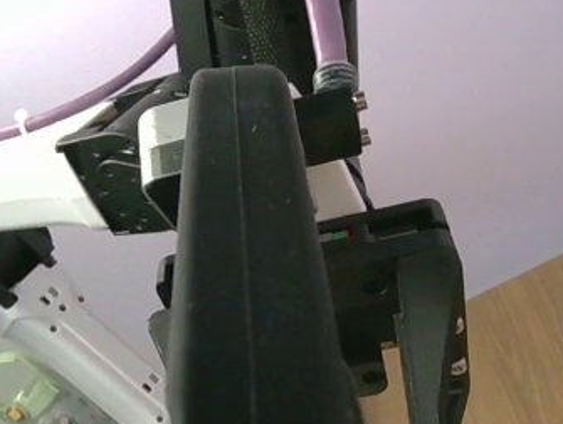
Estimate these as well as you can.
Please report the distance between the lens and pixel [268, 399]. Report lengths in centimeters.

5.7

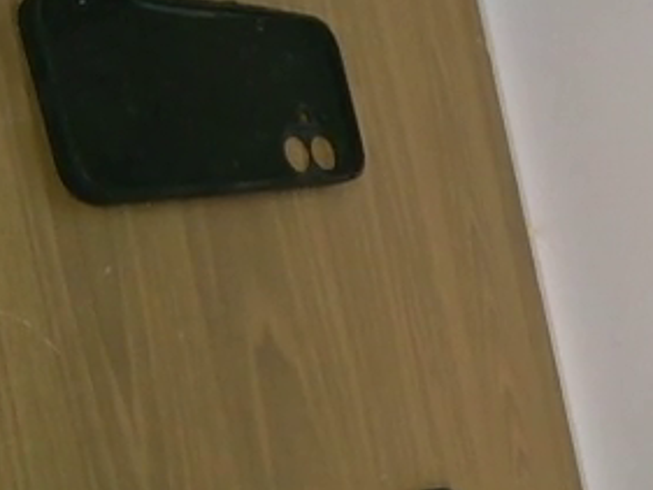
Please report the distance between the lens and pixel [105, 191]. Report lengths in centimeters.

32.6

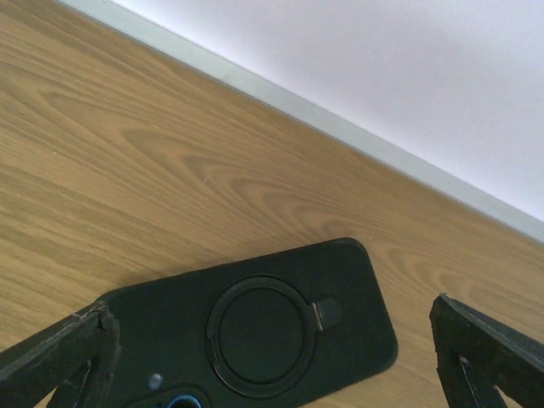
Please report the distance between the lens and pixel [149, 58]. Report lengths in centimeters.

20.7

